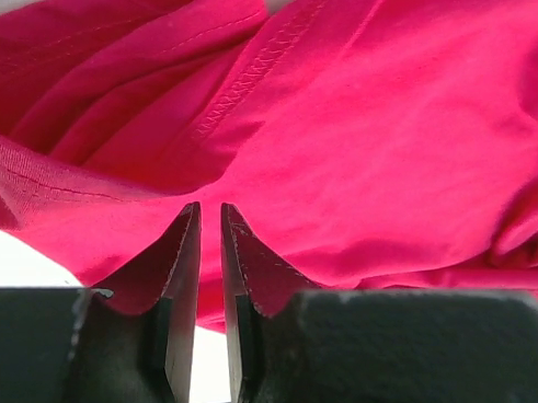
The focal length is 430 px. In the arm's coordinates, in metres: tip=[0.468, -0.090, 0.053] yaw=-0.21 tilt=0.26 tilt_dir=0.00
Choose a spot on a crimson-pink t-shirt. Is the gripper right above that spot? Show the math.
Crimson-pink t-shirt: pixel (376, 121)
Going straight down, the gripper lands at: (188, 149)
Gap right in the picture ~ 0.076 m
Gap up in the picture ~ 0.005 m
Picture right, in the arm's axes = (cos(yaw), sin(yaw)) = (cos(-0.21), sin(-0.21)) = (0.978, -0.208)
Picture up, in the arm's axes = (-sin(yaw), cos(yaw)) = (0.208, 0.978)
Move = gap right * picture right + gap up * picture up = 0.076 * (0.978, -0.208) + 0.005 * (0.208, 0.978) = (0.075, -0.011) m
Goal = tip + move = (0.468, -0.090) + (0.075, -0.011) = (0.543, -0.101) m
Length of the move = sqrt(0.075**2 + (-0.011)**2) = 0.076 m
Lined up (within 0.02 m)? 0.076 >= 0.02, so no
